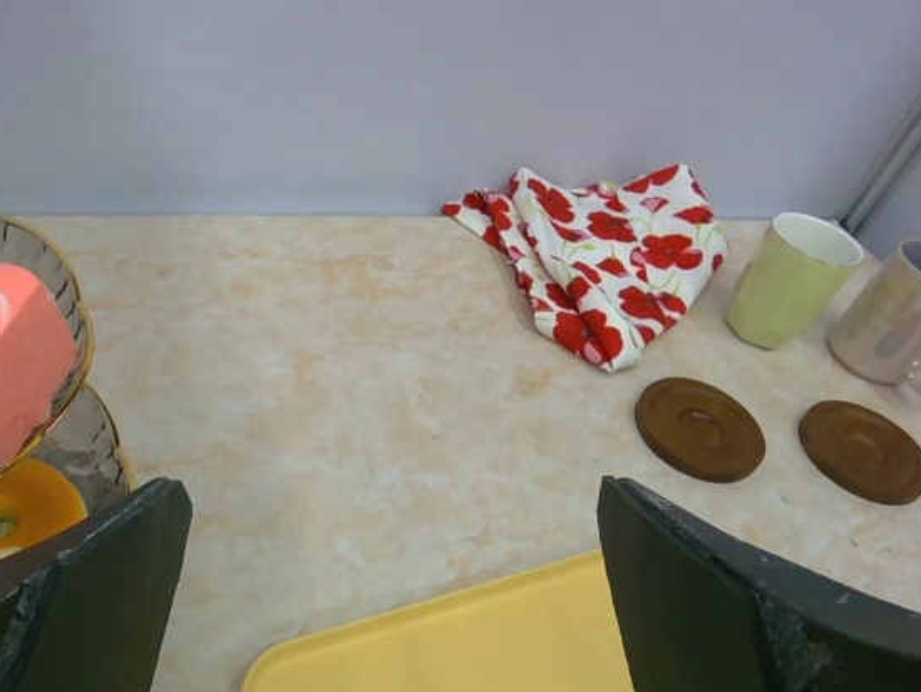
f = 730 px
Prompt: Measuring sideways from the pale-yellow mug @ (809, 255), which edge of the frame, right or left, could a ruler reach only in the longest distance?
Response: left

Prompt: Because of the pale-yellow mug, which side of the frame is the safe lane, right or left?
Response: left

